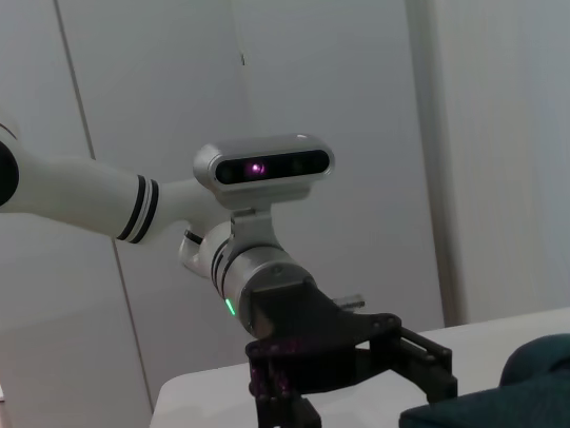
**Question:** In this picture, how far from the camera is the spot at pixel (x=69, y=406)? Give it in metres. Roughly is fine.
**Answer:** ~1.42 metres

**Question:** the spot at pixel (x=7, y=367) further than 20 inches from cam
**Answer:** yes

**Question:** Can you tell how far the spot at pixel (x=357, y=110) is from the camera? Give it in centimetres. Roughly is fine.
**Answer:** ~123 centimetres

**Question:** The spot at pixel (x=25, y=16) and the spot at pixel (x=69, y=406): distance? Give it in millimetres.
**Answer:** ~818 millimetres

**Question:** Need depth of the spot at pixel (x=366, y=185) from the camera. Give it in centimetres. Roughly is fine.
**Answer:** ~126 centimetres

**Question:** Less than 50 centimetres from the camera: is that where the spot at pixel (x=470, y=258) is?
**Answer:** no

